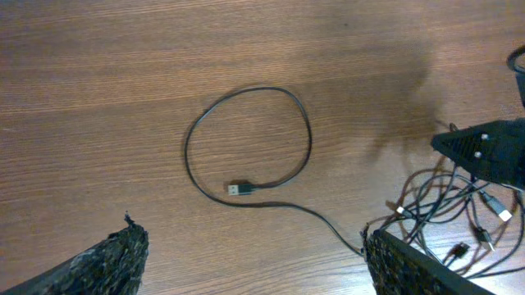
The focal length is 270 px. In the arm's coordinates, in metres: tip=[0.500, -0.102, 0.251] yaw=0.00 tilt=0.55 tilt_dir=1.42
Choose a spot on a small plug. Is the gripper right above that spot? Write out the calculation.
Small plug: pixel (481, 233)
Where the gripper would land: (244, 189)
Gap right in the image ≈ 0.343 m
Gap up in the image ≈ -0.065 m
Image right, in the arm's axes = (cos(yaw), sin(yaw)) = (cos(0.00), sin(0.00)) = (1.000, 0.000)
Image up, in the arm's axes = (-sin(yaw), cos(yaw)) = (0.000, 1.000)
Move = gap right × image right + gap up × image up = 0.343 × (1.000, 0.000) + (-0.065) × (0.000, 1.000) = (0.343, -0.065) m
New position = tip + move = (0.500, -0.102) + (0.343, -0.065) = (0.843, -0.167) m
Length of the move = √(0.343² + (-0.065)²) = 0.349 m
Lined up (within 0.02 m)? 0.349 ≥ 0.02, so no
